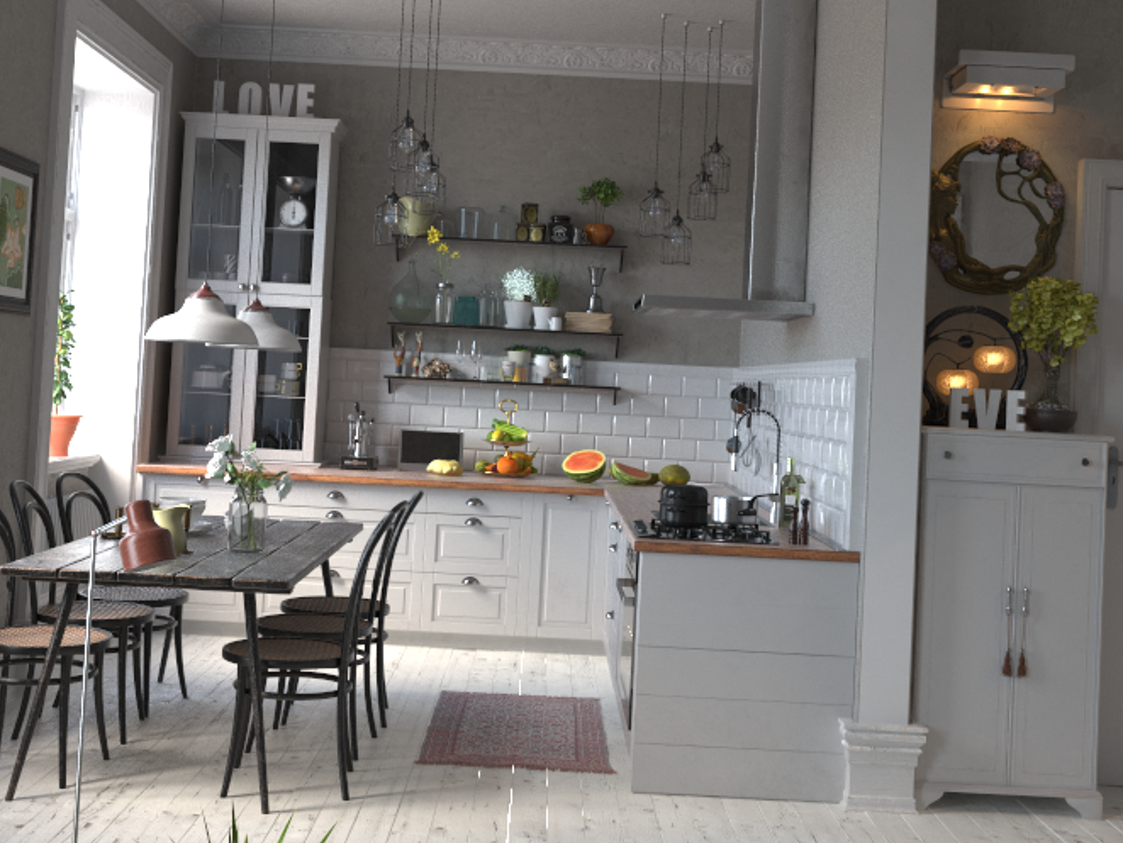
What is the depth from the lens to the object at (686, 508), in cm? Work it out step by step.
Edges: (658, 506), (709, 506)
Actual span across the line of sight: about 18.1 cm
Span in the image = 709 - 658 = 51 px
Focal length: about 1500 px
Depth = focal length * actual span / span in the image = 1500 * 18.1 / 51 = 532.4 cm
